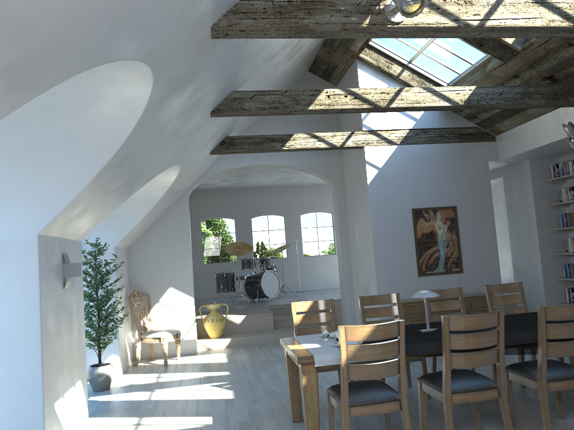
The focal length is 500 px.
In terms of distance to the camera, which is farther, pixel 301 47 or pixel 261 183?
pixel 261 183

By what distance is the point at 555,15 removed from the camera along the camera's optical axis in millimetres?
3818

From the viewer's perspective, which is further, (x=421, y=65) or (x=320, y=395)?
(x=421, y=65)

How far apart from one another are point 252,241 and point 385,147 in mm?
6714

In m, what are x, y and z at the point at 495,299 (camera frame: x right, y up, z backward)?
(2.36, -0.96, -5.63)

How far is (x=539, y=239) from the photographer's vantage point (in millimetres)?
7954

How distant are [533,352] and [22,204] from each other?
420 centimetres

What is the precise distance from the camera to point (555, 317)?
3.58 metres

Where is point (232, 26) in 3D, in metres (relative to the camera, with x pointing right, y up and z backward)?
(-0.38, 1.30, -3.42)

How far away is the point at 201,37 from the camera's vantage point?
3416 mm

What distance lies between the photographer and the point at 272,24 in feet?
11.4

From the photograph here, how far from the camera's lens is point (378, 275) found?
7.49 meters

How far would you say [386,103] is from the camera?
18.6 feet

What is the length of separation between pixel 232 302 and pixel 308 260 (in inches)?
120

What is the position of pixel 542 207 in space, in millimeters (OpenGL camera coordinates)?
(4126, 122, -8016)

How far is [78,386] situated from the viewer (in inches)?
187

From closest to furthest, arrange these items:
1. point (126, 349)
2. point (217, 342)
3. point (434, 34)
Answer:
point (434, 34), point (126, 349), point (217, 342)

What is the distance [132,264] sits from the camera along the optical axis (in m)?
8.18

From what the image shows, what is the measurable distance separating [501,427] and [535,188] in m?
5.09

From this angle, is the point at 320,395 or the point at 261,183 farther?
the point at 261,183

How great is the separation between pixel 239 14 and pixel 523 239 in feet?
22.2

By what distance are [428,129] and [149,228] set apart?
4.80 meters

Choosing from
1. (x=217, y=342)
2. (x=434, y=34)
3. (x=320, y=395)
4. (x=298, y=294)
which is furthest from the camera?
(x=298, y=294)
